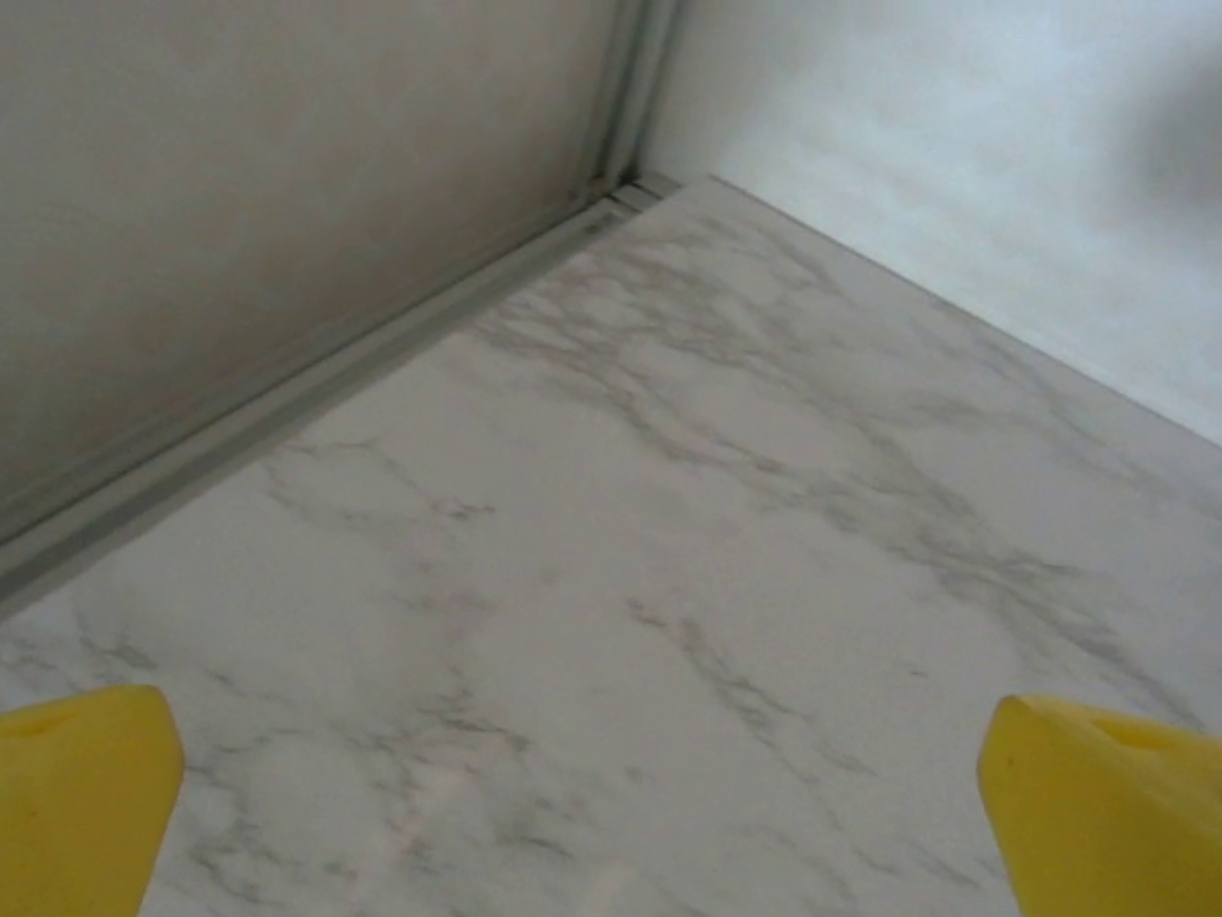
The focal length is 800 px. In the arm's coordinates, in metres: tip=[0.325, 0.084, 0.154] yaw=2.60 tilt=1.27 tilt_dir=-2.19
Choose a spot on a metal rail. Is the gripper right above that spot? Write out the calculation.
Metal rail: pixel (332, 390)
Where the gripper would land: below the picture
Error right in the picture: about -0.074 m
Error up in the picture: about 0.216 m
Picture right, in the arm's axes = (cos(yaw), sin(yaw)) = (cos(2.60), sin(2.60)) = (-0.857, 0.516)
Picture up, in the arm's axes = (-sin(yaw), cos(yaw)) = (-0.516, -0.857)
Move = error right * picture right + error up * picture up = -0.074 * (-0.857, 0.516) + 0.216 * (-0.516, -0.857) = (-0.048, -0.223) m
Target = tip + move = (0.325, 0.084) + (-0.048, -0.223) = (0.277, -0.139) m
Length of the move = sqrt((-0.048)^2 + (-0.223)^2) = 0.228 m
Lined up (within 0.02 m)? 0.228 >= 0.02, so no
